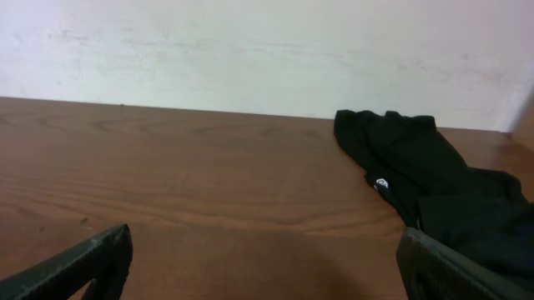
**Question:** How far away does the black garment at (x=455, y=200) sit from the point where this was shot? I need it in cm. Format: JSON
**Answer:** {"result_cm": 34.6}

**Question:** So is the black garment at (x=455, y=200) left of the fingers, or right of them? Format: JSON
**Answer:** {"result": "right"}

